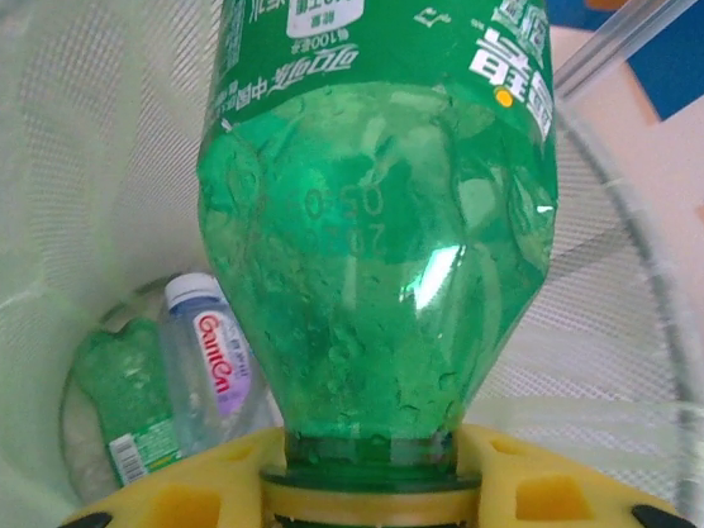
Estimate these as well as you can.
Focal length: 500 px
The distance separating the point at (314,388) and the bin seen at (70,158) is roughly 0.159 metres.
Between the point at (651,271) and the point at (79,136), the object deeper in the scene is the point at (651,271).
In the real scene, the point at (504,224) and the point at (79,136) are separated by 0.166 metres, point to point.
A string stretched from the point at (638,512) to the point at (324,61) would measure 0.069 metres.
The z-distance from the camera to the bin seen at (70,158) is 0.182 metres.
